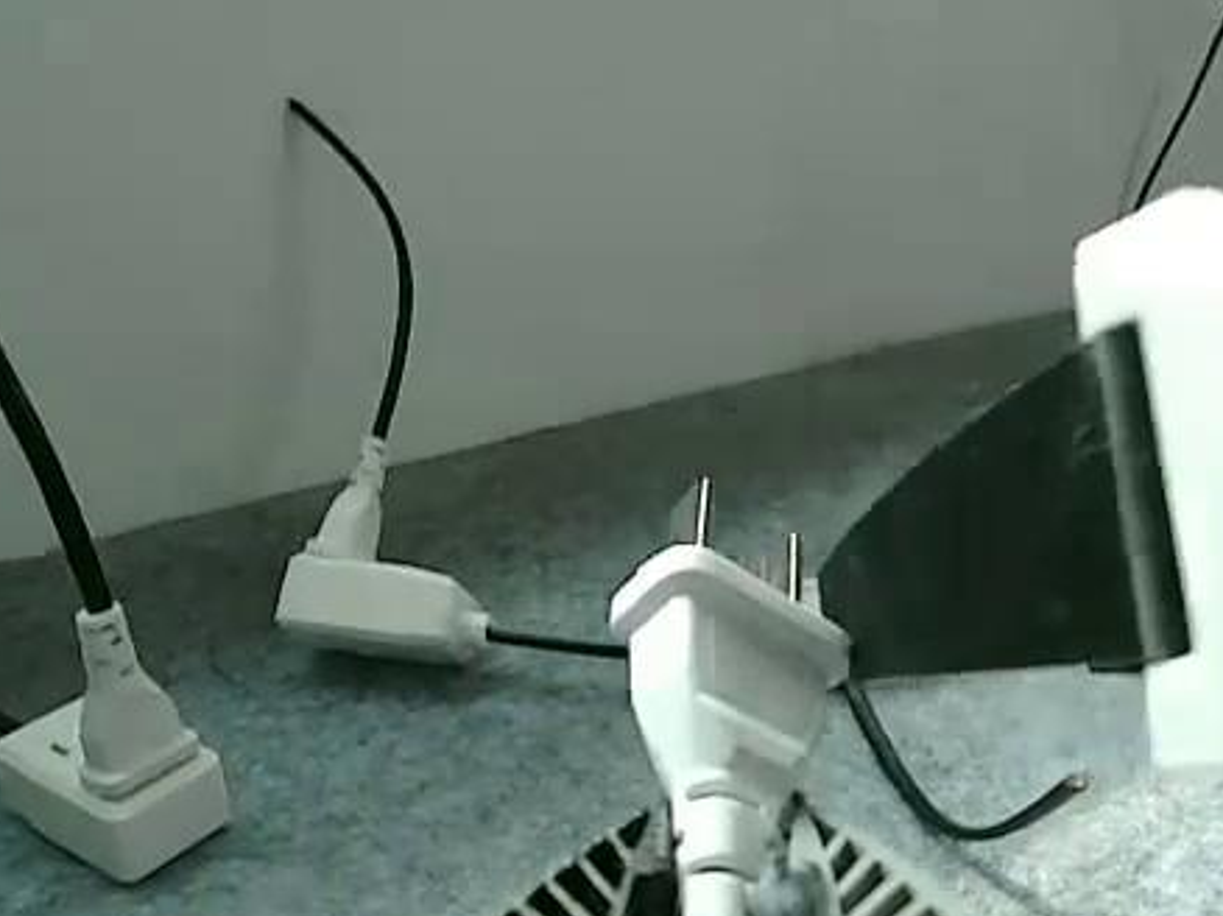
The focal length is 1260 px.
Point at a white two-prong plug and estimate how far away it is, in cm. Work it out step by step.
Pixel: (719, 660)
Edge pixels: (646, 743), (826, 703)
Apparent size = sqrt((826 - 646)^2 + (743 - 703)^2) = 184 px
Real size ≈ 1.9 cm
Depth = focal length * real size / apparent size = 1260 * 1.9 / 184 = 13.0 cm
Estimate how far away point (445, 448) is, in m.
0.479
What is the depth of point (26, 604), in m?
0.378
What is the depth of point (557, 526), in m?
0.431
